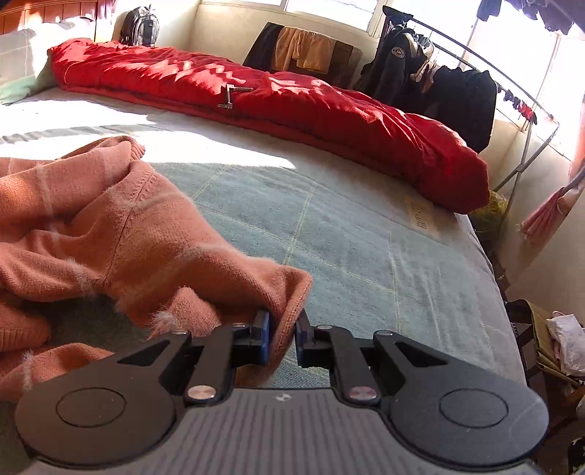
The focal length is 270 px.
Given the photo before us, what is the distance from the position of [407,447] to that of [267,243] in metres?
0.308

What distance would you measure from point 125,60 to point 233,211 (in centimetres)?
89.9

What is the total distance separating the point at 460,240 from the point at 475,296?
18.9 centimetres

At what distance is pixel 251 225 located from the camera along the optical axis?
359mm

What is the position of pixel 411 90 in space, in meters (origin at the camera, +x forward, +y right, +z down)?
(1.354, 0.805, -1.008)

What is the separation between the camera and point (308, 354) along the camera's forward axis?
0.091 meters

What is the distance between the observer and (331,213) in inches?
17.31

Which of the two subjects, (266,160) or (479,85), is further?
(479,85)

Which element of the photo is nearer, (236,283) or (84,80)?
(236,283)

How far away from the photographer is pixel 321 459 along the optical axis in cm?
3.8

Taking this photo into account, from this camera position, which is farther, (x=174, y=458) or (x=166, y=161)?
(x=166, y=161)

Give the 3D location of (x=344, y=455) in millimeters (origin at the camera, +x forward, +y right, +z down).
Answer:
(38, 11, 37)

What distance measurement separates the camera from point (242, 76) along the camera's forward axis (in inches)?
30.02

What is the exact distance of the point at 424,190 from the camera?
629 mm

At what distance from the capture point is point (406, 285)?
36.8 cm

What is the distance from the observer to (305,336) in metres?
0.098

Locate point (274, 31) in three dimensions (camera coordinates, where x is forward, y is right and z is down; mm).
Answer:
(1320, -51, -1394)

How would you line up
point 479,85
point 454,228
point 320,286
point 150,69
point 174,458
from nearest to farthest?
point 174,458 → point 320,286 → point 454,228 → point 150,69 → point 479,85

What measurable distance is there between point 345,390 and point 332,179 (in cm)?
51.8

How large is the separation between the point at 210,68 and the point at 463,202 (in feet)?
2.859

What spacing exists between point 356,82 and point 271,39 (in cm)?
64.5

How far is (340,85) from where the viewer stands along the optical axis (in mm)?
1509

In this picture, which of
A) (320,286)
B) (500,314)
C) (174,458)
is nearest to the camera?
(174,458)
